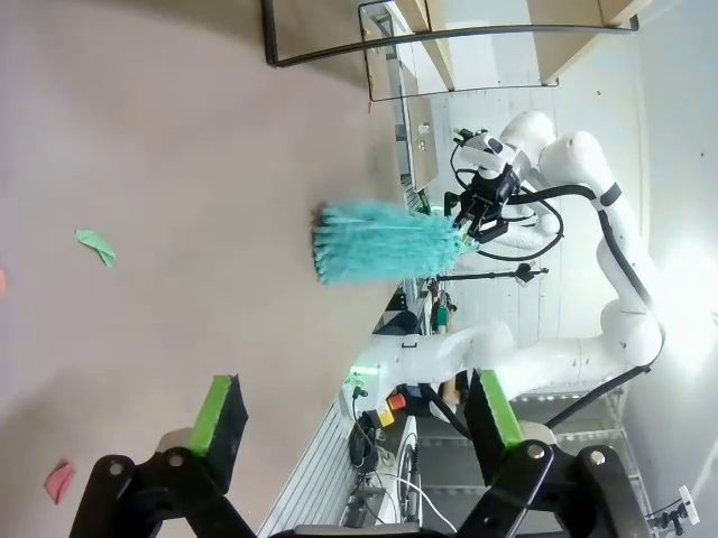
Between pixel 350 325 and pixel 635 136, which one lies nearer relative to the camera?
pixel 350 325

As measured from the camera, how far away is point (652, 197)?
332.5 centimetres

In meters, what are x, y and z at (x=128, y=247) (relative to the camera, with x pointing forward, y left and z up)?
(0.206, 0.131, 0.016)

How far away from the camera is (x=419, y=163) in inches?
74.31

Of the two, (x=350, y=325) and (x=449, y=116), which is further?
(x=449, y=116)

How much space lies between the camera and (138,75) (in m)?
0.205

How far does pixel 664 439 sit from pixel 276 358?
5.081 metres

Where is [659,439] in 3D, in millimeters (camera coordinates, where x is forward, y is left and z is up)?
(3590, -3552, -1952)

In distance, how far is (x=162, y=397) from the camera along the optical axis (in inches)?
8.83

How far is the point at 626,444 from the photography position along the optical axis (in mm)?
4568

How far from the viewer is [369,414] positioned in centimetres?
104.4

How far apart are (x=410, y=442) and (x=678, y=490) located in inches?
170.01

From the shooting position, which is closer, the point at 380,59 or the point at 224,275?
the point at 224,275

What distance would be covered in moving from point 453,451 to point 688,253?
3.544 m

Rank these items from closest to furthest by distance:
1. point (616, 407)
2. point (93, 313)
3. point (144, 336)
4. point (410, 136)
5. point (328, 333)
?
point (93, 313) < point (144, 336) < point (328, 333) < point (410, 136) < point (616, 407)

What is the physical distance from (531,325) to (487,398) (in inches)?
184.45

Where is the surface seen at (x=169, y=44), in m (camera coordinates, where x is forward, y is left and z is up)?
(0.228, 0.130, 0.159)

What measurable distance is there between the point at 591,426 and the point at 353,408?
5717mm

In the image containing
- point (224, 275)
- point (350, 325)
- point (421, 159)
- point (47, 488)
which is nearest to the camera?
point (47, 488)

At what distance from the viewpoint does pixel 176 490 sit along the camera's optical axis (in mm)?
81

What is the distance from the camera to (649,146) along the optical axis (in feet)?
10.316

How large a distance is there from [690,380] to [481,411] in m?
4.449

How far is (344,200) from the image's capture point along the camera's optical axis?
22.22 inches
